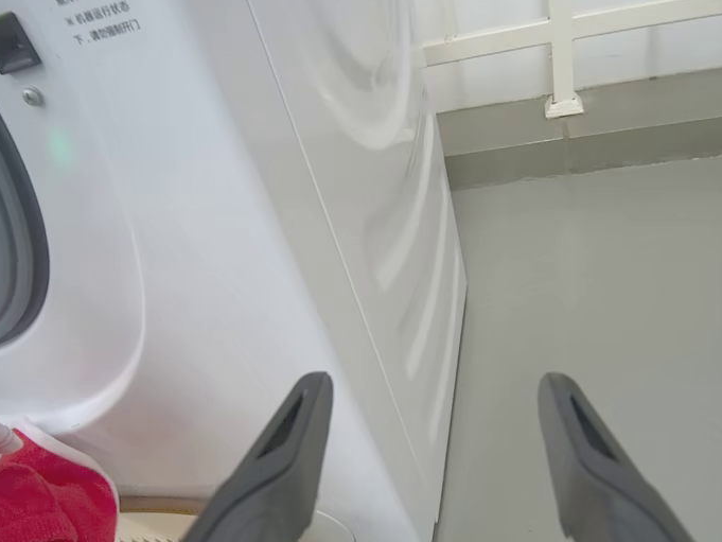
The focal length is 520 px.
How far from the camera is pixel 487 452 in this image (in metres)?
0.546

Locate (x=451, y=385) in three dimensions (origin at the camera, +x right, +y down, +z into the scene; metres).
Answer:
(0.107, 0.137, 0.604)

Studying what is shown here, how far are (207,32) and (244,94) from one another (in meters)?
0.027

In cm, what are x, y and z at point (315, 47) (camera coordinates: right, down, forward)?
(-2.5, -12.5, 31.9)

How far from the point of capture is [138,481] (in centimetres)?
43.3

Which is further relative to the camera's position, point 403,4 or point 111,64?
point 403,4

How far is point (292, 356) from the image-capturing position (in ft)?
0.996

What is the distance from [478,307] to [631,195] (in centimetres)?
38.5

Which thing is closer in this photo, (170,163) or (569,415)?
(569,415)

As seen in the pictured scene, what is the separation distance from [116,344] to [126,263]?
0.079 m

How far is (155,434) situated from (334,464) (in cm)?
13.3

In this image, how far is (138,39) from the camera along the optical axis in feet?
0.712

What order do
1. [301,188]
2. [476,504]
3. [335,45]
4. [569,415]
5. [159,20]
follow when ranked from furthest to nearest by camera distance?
[476,504] > [335,45] > [301,188] > [159,20] > [569,415]

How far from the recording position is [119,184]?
0.852 ft

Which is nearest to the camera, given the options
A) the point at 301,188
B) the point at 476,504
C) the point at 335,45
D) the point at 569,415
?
the point at 569,415

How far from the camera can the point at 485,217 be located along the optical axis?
0.980 metres

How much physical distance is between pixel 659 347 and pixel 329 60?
0.513m

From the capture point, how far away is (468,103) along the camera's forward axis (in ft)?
4.043

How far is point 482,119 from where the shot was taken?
1.183m

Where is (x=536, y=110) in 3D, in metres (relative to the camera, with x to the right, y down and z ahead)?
(0.378, -0.342, 1.141)

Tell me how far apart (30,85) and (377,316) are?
226 mm

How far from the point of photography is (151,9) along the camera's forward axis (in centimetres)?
21.0

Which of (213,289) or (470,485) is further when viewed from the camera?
(470,485)
